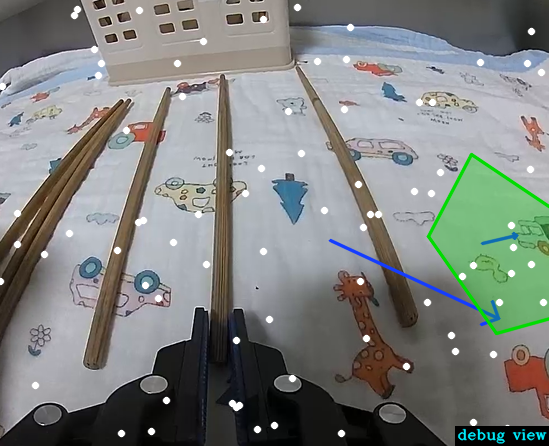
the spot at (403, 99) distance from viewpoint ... 248 mm.
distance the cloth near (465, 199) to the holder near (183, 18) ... 261 mm.
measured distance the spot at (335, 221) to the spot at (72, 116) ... 261 mm.
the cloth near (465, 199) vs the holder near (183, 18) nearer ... The cloth.
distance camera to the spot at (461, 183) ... 180 mm.
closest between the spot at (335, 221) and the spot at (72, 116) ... The spot at (335, 221).
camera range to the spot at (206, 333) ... 107 mm.
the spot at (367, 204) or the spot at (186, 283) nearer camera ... The spot at (186, 283).
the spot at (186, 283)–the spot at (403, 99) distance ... 217 mm.
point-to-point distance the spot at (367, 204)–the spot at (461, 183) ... 68 mm.
